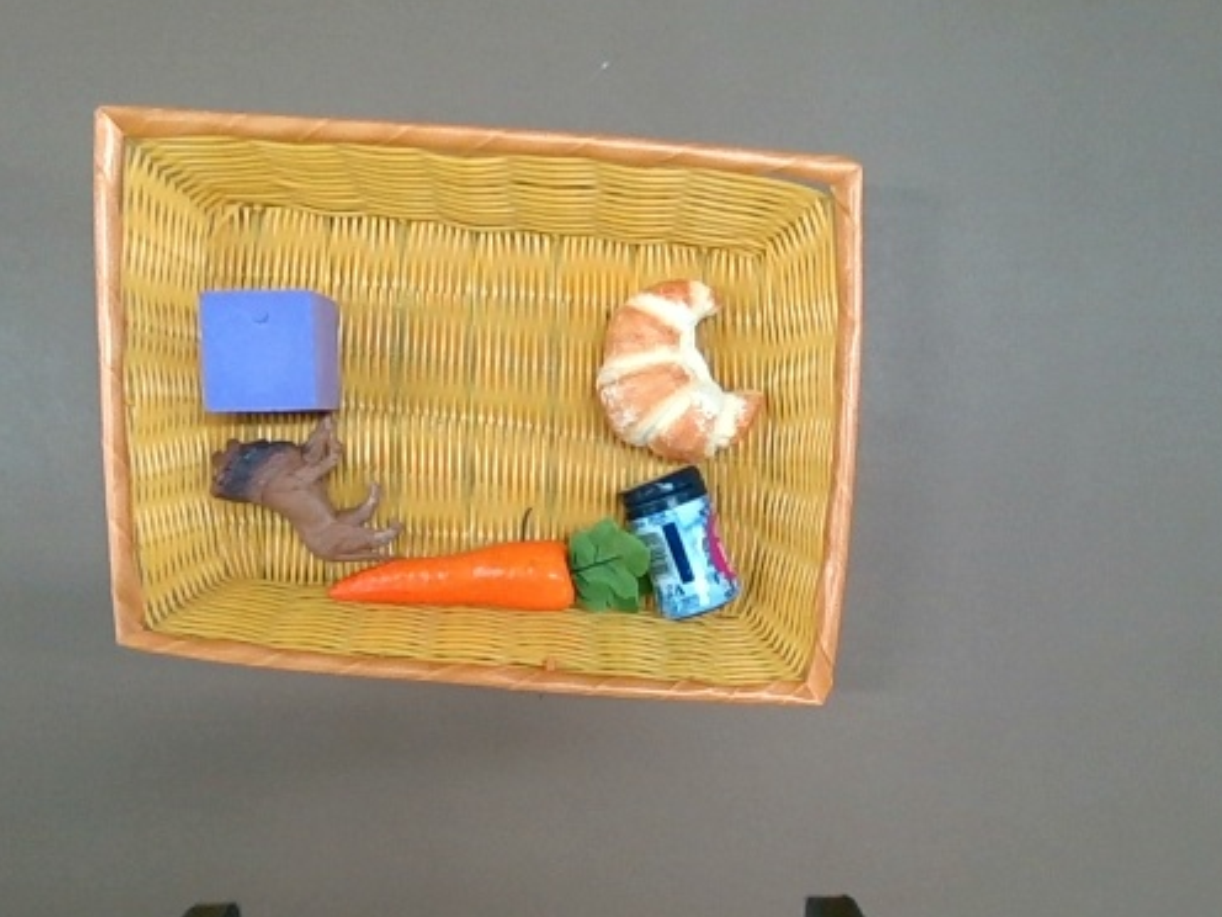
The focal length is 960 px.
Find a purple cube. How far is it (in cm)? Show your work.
Pixel: (269, 351)
Edges: (200, 351), (338, 351)
Span in the image = 338 - 200 = 138 px
True span ~ 7.1 cm
Distance from the camera = focal length * true span / span in the image = 960 * 7.1 / 138 = 49.4 cm
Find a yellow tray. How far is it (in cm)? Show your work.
Pixel: (846, 415)
Edges: (102, 384), (855, 432)
Span in the image = sqrt((855 - 102)**2 + (432 - 384)**2) = 755 px
True span ~ 39.5 cm
Distance from the camera = focal length * true span / span in the image = 960 * 39.5 / 755 = 50.2 cm
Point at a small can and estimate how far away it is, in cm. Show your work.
Pixel: (683, 546)
Edges: (657, 480), (704, 615)
Span in the image = sqrt((704 - 657)**2 + (615 - 480)**2) = 143 px
True span ~ 7.9 cm
Distance from the camera = focal length * true span / span in the image = 960 * 7.9 / 143 = 53.0 cm
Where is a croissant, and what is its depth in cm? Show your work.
Pixel: (673, 373)
Edges: (631, 298), (706, 456)
Span in the image = sqrt((706 - 631)**2 + (456 - 298)**2) = 175 px
True span ~ 9.5 cm
Distance from the camera = focal length * true span / span in the image = 960 * 9.5 / 175 = 52.1 cm
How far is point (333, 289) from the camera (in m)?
0.55
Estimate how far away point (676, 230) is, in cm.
53.1
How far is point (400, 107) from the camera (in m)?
0.54
